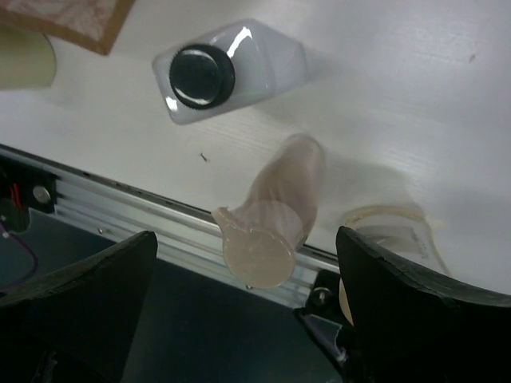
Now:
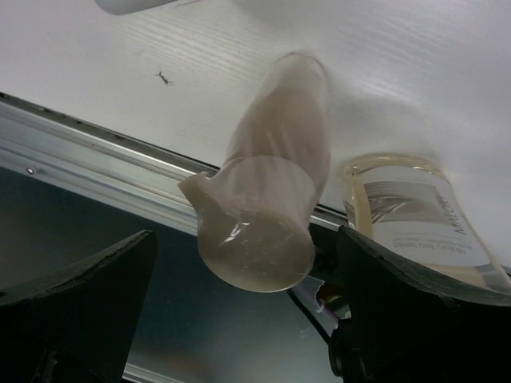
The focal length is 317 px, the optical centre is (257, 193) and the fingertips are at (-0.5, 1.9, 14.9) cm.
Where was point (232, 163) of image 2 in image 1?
[246, 204]
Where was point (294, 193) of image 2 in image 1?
[283, 222]
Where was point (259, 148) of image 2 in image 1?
[263, 196]
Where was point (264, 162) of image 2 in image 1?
[265, 203]
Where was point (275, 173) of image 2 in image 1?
[272, 209]
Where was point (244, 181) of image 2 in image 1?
[252, 214]
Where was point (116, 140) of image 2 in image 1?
[167, 204]
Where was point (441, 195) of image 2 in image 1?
[415, 234]
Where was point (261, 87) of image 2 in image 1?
[270, 159]
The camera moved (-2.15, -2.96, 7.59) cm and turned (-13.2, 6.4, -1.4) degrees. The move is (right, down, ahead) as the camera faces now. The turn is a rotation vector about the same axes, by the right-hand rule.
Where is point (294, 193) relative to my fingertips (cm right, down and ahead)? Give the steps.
In image 1: (283, 222)
Lens distortion: small
Corrected for the turn = (283, 222) rotated by (13.2, -6.4, 1.4) degrees = (248, 149)
Disparity in x = 248 − 294 = -46 px
Pixels from centre = 248 − 257 = -9 px
Depth = (focal length × move right − pixels from centre × move ahead) / disparity = (317 × (-2.15) − (-9) × 7.59) / (-46) = (-681.55 − (-68.31)) / (-46) = -613.24 / (-46) = 13.3 cm
Right of the camera = (x − centre x) × depth / focal length = (294 − 257) × 13.3 / 317 = 1.6 cm
Down from the camera = (y − centre y) × depth / focal length = (193 − 193) × 13.3 / 317 = 0.0 cm
From the fingertips = (right, down, depth) − fingertips = (1.6, 0.0, 13.3) − (-0.5, 1.9, 14.9) = (2.1, -1.9, -1.6) cm
If I closed now, would that point be between the fingertips? no
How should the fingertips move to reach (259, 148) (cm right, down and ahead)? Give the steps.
In image 1: (263, 196)
Lens distortion: small
Corrected for the turn = (263, 196) rotated by (13.2, -6.4, 1.4) degrees = (228, 121)
Disparity in x = 228 − 259 = -31 px
Pixels from centre = 228 − 257 = -29 px
Depth = (focal length × move right − pixels from centre × move ahead) / disparity = (317 × (-2.15) − (-29) × 7.59) / (-31) = (-681.55 − (-220.11)) / (-31) = -461.44 / (-31) = 14.9 cm
Right of the camera = (x − centre x) × depth / focal length = (259 − 257) × 14.9 / 317 = 0.1 cm
Down from the camera = (y − centre y) × depth / focal length = (148 − 193) × 14.9 / 317 = -2.1 cm
From the fingertips = (right, down, depth) − fingertips = (0.1, -2.1, 14.9) − (-0.5, 1.9, 14.9) = (0.6, -4.0, 0.0) cm
If I closed now, would that point be between the fingertips? no
